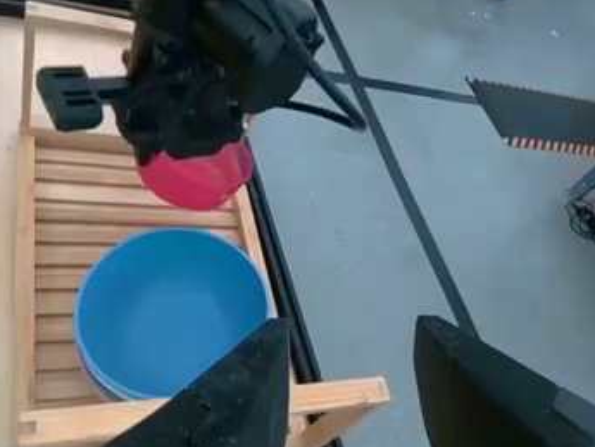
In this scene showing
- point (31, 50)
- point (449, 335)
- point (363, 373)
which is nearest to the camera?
point (449, 335)

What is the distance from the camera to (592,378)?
6.643ft

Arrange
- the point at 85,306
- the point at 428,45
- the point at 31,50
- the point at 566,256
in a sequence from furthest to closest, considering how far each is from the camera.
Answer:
the point at 428,45
the point at 566,256
the point at 31,50
the point at 85,306

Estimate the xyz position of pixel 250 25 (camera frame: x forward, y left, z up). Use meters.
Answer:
(0.353, 0.029, 0.124)

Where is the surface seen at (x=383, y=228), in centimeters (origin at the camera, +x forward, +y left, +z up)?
(207.5, -32.0, -2.2)

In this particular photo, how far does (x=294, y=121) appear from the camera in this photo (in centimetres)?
225.0

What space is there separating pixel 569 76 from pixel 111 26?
3717 mm

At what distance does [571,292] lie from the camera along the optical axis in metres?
2.285

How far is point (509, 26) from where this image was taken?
3.700 meters

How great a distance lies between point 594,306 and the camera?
2.291m

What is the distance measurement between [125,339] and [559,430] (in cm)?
44.0

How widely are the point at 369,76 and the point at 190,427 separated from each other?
8.964 feet

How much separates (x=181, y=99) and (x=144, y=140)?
0.062 meters

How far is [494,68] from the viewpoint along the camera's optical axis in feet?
10.648

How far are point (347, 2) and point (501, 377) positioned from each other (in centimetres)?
318.5

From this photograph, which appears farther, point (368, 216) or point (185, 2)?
point (368, 216)

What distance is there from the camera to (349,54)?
2.717 meters

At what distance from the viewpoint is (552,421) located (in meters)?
0.063

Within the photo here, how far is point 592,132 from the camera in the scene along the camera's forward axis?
10.698ft

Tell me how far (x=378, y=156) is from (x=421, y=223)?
34.7 centimetres

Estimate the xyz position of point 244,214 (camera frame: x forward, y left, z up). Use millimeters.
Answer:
(666, 64, 9)

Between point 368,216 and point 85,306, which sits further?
point 368,216

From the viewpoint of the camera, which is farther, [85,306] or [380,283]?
[380,283]
